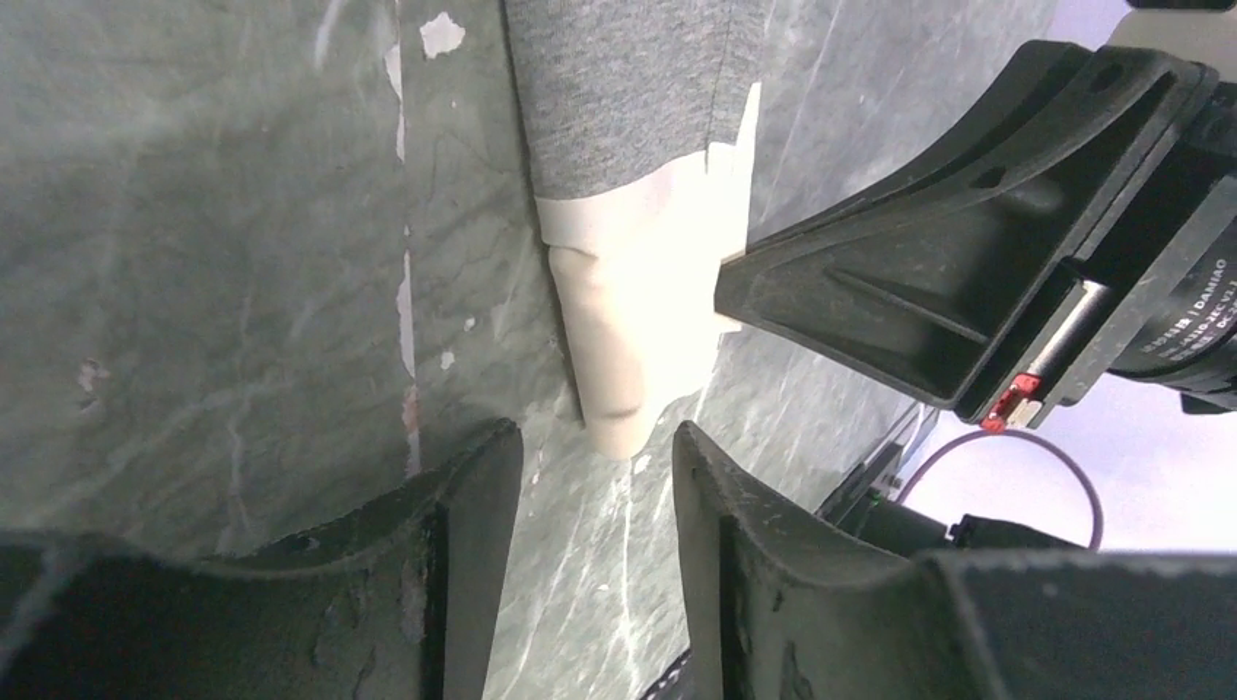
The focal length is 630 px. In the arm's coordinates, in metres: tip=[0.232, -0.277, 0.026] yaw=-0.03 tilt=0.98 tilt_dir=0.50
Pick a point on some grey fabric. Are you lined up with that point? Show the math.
Grey fabric: at (638, 72)
Going straight down, the gripper lands at: (540, 405)
Offset right in the picture ~ 0.017 m
Offset up in the picture ~ 0.077 m
Picture right, in the arm's axes = (cos(yaw), sin(yaw)) = (cos(-0.03), sin(-0.03)) = (1.000, -0.030)
Picture up, in the arm's axes = (-sin(yaw), cos(yaw)) = (0.030, 1.000)
Move = offset right * picture right + offset up * picture up = 0.017 * (1.000, -0.030) + 0.077 * (0.030, 1.000) = (0.019, 0.076) m
New position = tip + move = (0.232, -0.277) + (0.019, 0.076) = (0.251, -0.201) m
Length of the move = sqrt(0.019**2 + 0.076**2) = 0.078 m
Lined up (within 0.02 m)? 0.078 >= 0.02, so no
